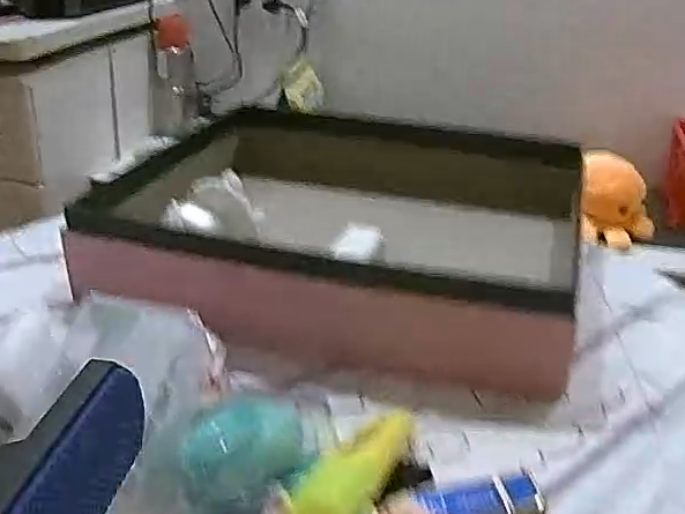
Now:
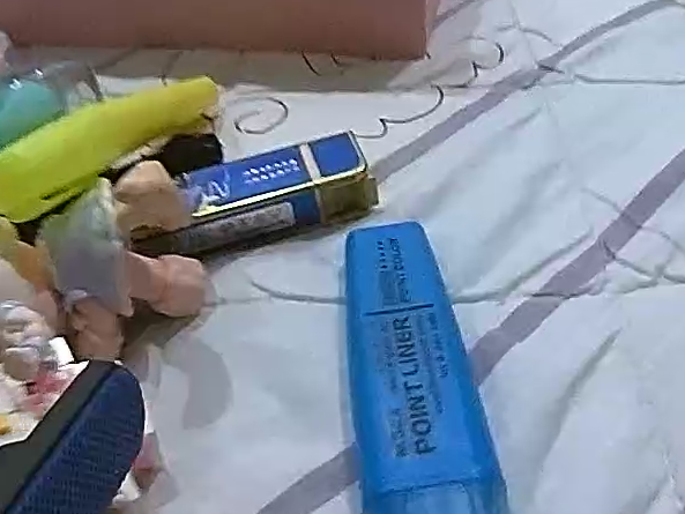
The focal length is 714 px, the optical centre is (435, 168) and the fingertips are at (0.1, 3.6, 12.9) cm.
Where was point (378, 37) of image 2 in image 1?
[530, 382]
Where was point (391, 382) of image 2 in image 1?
out of view
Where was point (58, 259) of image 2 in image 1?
out of view
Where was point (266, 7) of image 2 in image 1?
[446, 352]
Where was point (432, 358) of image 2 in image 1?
out of view
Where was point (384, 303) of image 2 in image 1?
out of view
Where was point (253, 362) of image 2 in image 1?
out of view
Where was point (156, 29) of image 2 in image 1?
[345, 350]
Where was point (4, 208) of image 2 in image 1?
out of view
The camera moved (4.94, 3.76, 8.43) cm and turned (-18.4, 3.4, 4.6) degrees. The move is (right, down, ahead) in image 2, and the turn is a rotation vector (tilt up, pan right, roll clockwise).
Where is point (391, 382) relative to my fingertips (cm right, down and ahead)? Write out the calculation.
In image 1: out of view, so can't triangulate
Estimated depth ≈ 13.2 cm
Right of the camera = (x - centre x) * depth / focal length = (391 - 435) * 13.2 / 714 = -0.8 cm
Down from the camera = (y - centre y) * depth / focal length = (382 - 168) * 13.2 / 714 = 4.0 cm
Offset = (right, down, depth) - fingertips = (-0.8, 4.0, 13.2) - (0.1, 3.6, 12.9) = (-0.9, 0.4, 0.3) cm
Between the fingers? yes
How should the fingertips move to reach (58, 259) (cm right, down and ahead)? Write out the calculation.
In image 1: out of view, so can't triangulate
Estimated depth ≈ 14.5 cm
Right of the camera ≈ -8.6 cm
Down from the camera ≈ 2.1 cm
Offset = (right, down, depth) - fingertips = (-8.6, 2.1, 14.5) - (0.1, 3.6, 12.9) = (-8.7, -1.5, 1.6) cm
Between the fingers? no
